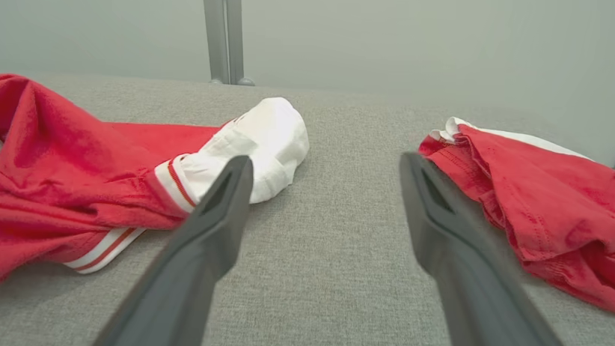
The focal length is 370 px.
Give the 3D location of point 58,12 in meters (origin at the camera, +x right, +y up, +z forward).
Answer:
(-0.518, 0.332, 0.729)

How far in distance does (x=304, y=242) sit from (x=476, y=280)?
0.20 meters

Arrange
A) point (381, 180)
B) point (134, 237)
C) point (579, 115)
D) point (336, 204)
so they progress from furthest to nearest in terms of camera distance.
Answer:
point (579, 115), point (381, 180), point (336, 204), point (134, 237)

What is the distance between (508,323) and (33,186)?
0.27m

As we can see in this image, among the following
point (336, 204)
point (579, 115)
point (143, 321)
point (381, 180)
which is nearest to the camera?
point (143, 321)

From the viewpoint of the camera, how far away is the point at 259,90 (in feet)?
1.57

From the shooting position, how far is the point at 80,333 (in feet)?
0.67

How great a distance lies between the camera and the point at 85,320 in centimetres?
21.0

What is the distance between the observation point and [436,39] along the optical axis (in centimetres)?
74.0

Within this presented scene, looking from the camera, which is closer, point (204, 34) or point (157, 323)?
point (157, 323)

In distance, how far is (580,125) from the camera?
84.1 cm

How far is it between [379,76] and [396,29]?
0.11m

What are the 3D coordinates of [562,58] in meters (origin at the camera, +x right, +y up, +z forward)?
(0.543, 0.243, 0.749)

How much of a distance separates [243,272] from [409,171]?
0.555 feet

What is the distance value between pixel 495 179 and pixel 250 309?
18.3 cm

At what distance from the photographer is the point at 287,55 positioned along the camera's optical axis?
77.7cm

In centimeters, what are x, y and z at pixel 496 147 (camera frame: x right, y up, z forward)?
(14.9, 1.9, 28.7)

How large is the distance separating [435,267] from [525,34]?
2.706ft

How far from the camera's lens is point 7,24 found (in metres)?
0.75

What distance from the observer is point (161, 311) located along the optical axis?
6.6 cm

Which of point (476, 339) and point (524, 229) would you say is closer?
point (476, 339)

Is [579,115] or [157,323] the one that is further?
[579,115]

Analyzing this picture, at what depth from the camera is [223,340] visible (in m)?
0.21
